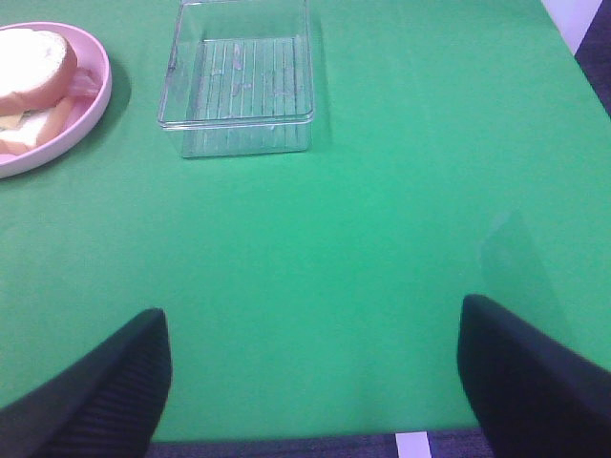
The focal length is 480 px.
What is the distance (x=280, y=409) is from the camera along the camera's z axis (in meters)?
0.305

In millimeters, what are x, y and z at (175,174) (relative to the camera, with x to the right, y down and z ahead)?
(-113, -33, 416)

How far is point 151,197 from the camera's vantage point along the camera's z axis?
40.3 cm

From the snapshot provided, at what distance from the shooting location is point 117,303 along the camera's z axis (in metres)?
0.351

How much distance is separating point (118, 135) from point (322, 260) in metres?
0.228

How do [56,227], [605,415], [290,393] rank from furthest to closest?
[56,227] → [290,393] → [605,415]

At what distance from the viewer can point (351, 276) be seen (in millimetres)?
354

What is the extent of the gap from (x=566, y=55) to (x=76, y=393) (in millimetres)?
527

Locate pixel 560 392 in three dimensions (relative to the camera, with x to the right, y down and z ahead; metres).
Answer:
(0.041, 0.029, 0.077)

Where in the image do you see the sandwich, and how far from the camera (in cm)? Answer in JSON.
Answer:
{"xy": [29, 81], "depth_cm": 42.5}

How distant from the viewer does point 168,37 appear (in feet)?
1.710

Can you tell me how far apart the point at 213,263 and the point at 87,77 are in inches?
9.57

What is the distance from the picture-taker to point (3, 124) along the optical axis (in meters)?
0.423

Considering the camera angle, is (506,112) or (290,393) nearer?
(290,393)

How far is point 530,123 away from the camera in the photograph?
429 millimetres

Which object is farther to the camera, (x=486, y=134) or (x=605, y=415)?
(x=486, y=134)

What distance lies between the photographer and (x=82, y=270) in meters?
0.367

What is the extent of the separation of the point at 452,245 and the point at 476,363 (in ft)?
0.873
